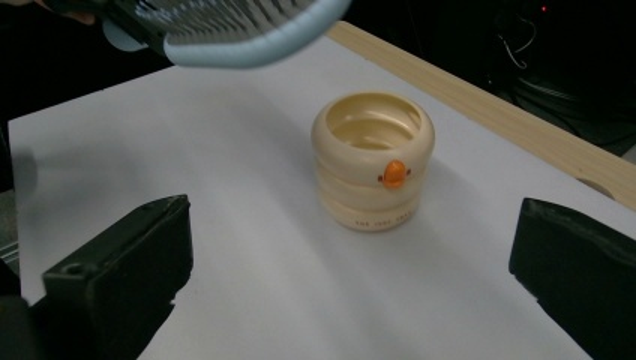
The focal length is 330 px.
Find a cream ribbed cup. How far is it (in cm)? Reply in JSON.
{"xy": [372, 161], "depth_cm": 24.2}
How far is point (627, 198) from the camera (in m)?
0.342
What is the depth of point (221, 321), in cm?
26.4
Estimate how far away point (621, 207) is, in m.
0.310
